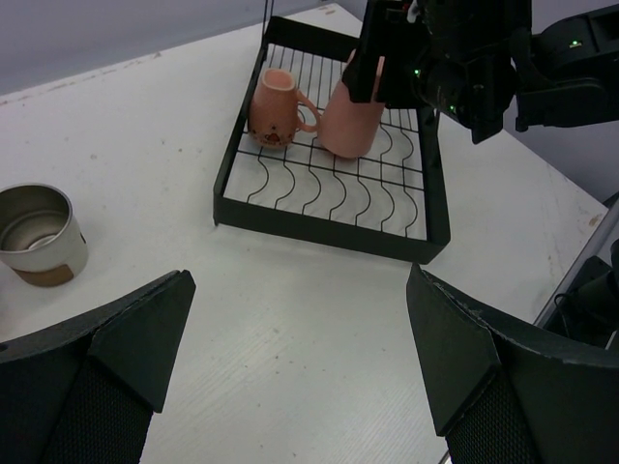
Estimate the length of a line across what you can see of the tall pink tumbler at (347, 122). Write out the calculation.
Real size ~ 7.7 cm
Edges: (324, 111), (374, 135)
Size in the image = sqrt((374 - 324)**2 + (135 - 111)**2) = 55 px
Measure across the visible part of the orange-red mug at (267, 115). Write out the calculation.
Real size ~ 8.8 cm
Edges: (248, 130), (301, 92)
Size in the image = sqrt((301 - 248)**2 + (130 - 92)**2) = 65 px
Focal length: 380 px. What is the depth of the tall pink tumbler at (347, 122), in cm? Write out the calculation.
Distance = focal length * real size / size in the image = 380 * 7.7 / 55 = 53.2 cm
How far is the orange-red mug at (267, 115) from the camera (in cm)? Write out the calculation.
Distance = focal length * real size / size in the image = 380 * 8.8 / 65 = 51.4 cm
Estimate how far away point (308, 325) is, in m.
0.428
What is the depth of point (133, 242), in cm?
43.5
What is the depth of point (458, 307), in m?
0.102
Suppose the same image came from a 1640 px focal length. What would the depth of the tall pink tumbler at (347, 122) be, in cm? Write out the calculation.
Distance = focal length * real size / size in the image = 1640 * 7.7 / 55 = 229.6 cm
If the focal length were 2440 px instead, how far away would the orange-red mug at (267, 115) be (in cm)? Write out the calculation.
Distance = focal length * real size / size in the image = 2440 * 8.8 / 65 = 330.3 cm
